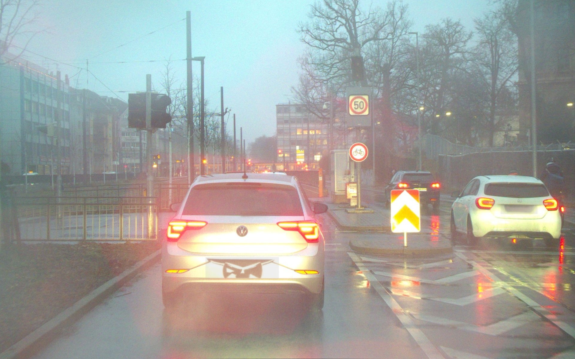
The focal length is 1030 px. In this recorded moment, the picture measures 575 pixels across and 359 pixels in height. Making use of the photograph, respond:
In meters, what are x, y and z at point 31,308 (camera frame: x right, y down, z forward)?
(-2.56, 1.28, 10.27)

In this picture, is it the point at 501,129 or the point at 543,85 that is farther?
the point at 543,85

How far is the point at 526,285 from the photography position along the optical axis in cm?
1789

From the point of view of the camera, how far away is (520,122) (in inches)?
708

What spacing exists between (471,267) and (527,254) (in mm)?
998

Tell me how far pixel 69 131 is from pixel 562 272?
56.8ft

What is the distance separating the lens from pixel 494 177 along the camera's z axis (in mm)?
18136

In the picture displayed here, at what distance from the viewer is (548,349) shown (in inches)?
698

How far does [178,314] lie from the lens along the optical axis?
9777mm

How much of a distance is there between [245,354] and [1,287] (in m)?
3.84

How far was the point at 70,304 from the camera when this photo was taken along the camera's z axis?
34.1 feet

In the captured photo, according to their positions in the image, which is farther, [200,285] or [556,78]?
[556,78]

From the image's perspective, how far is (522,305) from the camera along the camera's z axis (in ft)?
58.9

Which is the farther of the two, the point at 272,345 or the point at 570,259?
the point at 570,259

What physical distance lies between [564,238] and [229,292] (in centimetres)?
1117

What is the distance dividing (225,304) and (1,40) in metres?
8.74

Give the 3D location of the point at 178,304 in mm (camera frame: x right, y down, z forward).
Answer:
(-1032, 1170, 9726)

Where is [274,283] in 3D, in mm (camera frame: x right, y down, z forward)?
(-121, 996, 9922)

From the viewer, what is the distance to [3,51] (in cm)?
1677

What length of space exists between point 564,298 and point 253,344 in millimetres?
11235

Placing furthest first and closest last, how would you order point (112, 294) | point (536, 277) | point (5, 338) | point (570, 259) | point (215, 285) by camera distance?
point (570, 259)
point (536, 277)
point (112, 294)
point (215, 285)
point (5, 338)

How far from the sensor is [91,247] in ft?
61.7

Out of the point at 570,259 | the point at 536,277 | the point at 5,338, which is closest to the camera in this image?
the point at 5,338
